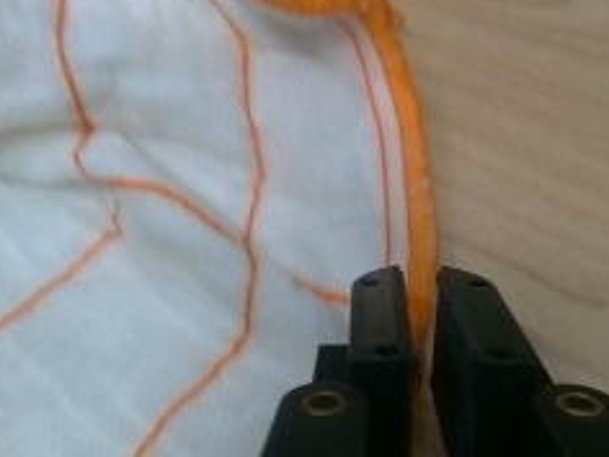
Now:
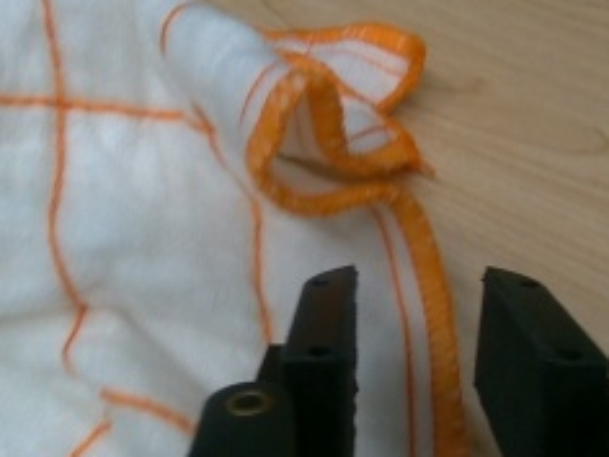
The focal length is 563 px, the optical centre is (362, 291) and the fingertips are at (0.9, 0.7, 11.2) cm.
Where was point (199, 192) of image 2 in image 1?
[191, 27]
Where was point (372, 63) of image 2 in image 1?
out of view
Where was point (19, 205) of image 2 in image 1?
[28, 19]
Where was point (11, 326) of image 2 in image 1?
[24, 141]
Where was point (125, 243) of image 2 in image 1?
[126, 57]
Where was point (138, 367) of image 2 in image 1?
[142, 169]
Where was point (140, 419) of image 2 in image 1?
[147, 198]
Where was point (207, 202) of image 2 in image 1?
[199, 35]
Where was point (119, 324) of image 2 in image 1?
[122, 142]
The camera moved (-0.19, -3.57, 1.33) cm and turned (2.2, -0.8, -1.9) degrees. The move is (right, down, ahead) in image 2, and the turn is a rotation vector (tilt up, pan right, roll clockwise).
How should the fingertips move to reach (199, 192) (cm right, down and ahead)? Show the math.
In image 1: (191, 27)
Lens distortion: small
Corrected for the turn = (191, 27) rotated by (-2.2, 0.8, 1.9) degrees = (211, 49)
Shift in y = 49 − 192 = -143 px
Pixels from centre = 49 − 291 = -242 px
Depth = (focal length × move down − pixels from centre × move ahead) / shift = (563 × (-3.57) − (-242) × 1.33) / (-143) = (-2009.91 − (-321.86)) / (-143) = -1688.05 / (-143) = 11.8 cm
Right of the camera = (x − centre x) × depth / focal length = (199 − 362) × 11.8 / 563 = -3.4 cm
Down from the camera = (y − centre y) × depth / focal length = (192 − 291) × 11.8 / 563 = -2.1 cm
From the fingertips = (right, down, depth) − fingertips = (-3.4, -2.1, 11.8) − (0.9, 0.7, 11.2) = (-4.3, -2.8, 0.6) cm
Between the fingers? no
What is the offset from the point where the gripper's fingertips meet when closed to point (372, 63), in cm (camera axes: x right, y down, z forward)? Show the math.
In image 1: out of view, so can't triangulate
Depth ≈ 16.9 cm
Right of the camera = (x − centre x) × depth / focal length = (372 − 362) × 16.9 / 563 = 0.3 cm
Down from the camera = (y − centre y) × depth / focal length = (63 − 291) × 16.9 / 563 = -6.8 cm
From the fingertips = (right, down, depth) − fingertips = (0.3, -6.8, 16.9) − (0.9, 0.7, 11.2) = (-0.6, -7.5, 5.7) cm
Between the fingers? no
